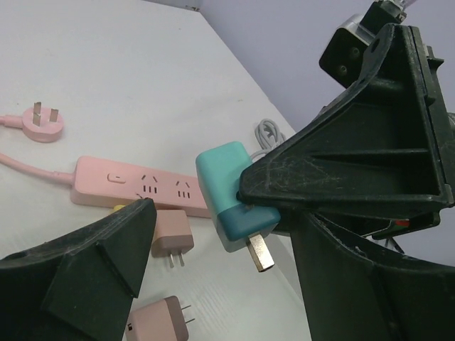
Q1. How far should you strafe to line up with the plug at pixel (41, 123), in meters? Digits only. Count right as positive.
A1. -0.190

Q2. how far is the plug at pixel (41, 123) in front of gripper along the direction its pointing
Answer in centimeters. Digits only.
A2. 13.2

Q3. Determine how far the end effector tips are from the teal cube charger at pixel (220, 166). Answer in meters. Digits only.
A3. 0.030

